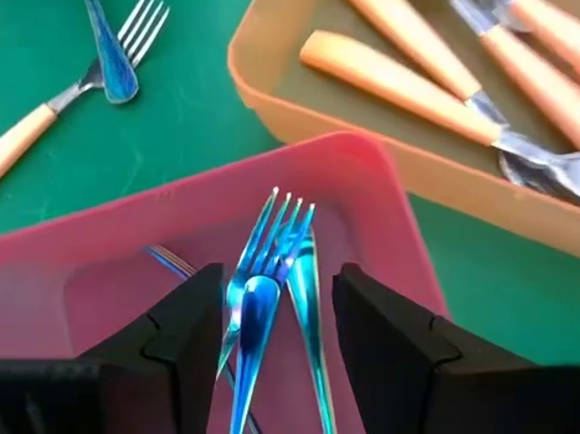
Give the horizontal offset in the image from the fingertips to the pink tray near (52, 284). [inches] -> 4.5 in to the left
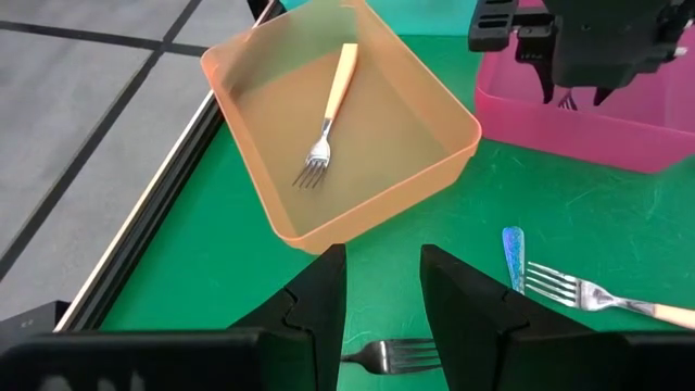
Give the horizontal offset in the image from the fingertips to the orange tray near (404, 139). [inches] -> 1.8 in to the right
